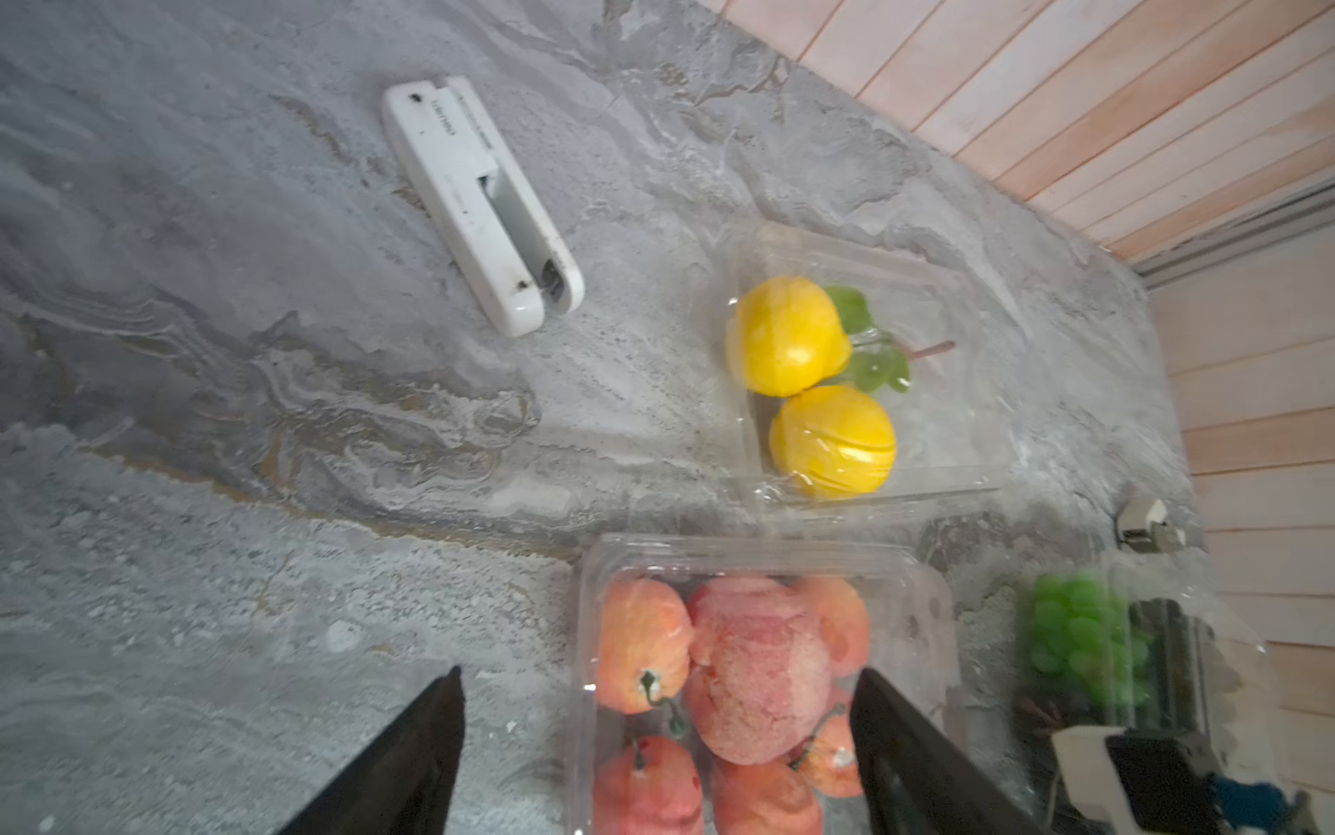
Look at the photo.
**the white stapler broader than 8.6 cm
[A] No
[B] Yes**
A

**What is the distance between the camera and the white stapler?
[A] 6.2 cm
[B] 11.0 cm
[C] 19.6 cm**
C

